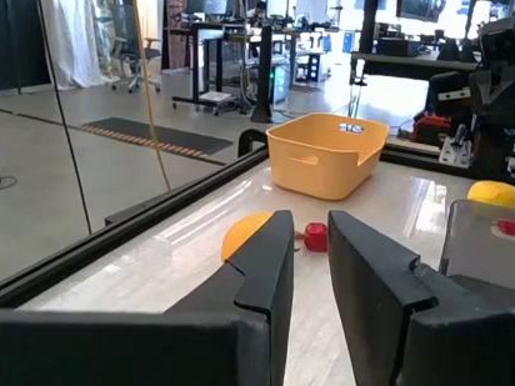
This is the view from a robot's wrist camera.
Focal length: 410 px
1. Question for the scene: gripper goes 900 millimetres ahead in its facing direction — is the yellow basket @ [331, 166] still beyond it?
no
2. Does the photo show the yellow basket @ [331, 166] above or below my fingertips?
In the photo, the yellow basket @ [331, 166] is above the fingertips.
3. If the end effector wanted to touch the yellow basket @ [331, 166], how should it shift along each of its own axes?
It's 2.5 inches right, 5.2 inches down and 16.5 inches forward in the gripper's frame.
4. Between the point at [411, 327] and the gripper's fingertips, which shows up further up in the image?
The gripper's fingertips are further up in the image.
